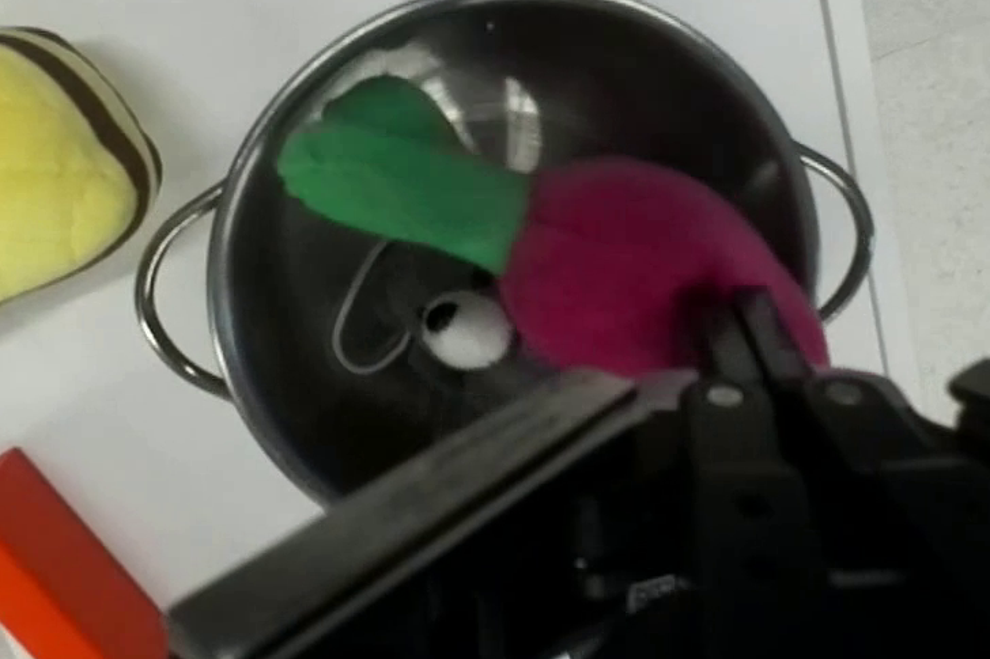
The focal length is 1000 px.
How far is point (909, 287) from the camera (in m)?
1.15
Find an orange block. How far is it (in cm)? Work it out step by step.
Position in the image: (7, 536)
Endpoints: (26, 648), (118, 564)
Size in the image = √((118 - 26)² + (648 - 564)²) = 125 px
True size ≈ 3.0 cm
Depth = focal length × true size / size in the image = 1000 × 3.0 / 125 = 24.0 cm
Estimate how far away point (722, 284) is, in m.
0.17
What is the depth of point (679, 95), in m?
0.21
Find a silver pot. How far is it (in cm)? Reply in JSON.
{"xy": [563, 74], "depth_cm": 22.0}
